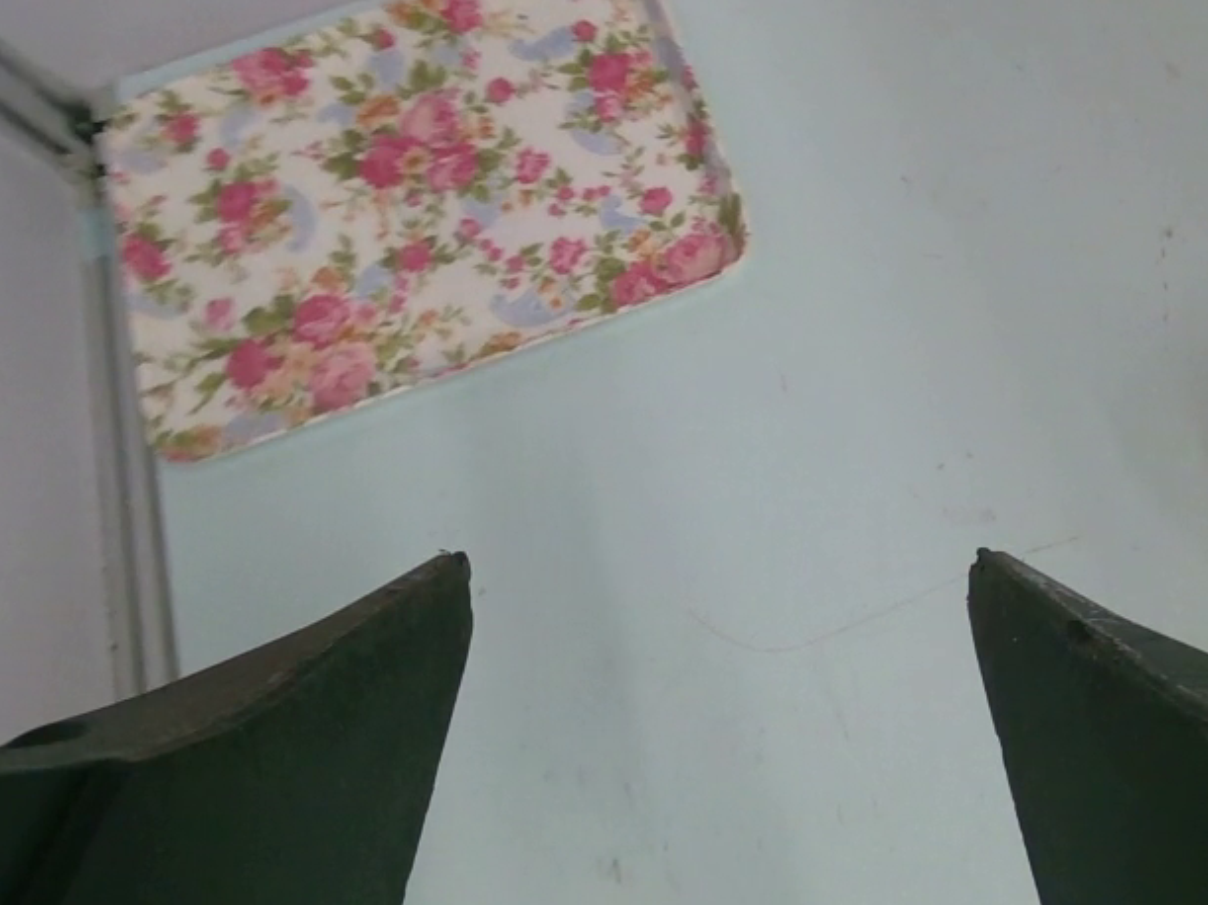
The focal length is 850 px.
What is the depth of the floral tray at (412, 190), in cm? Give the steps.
True size ≈ 30.0 cm
Opposite edges: (124, 291), (695, 90)
Size in pixels = √((695 - 124)² + (291 - 90)²) = 605 px
Distance from the camera = focal length × true size / size in pixels = 850 × 30.0 / 605 = 42.1 cm
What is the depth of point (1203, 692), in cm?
8.5
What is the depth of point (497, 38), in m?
0.442
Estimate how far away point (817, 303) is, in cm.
39.0
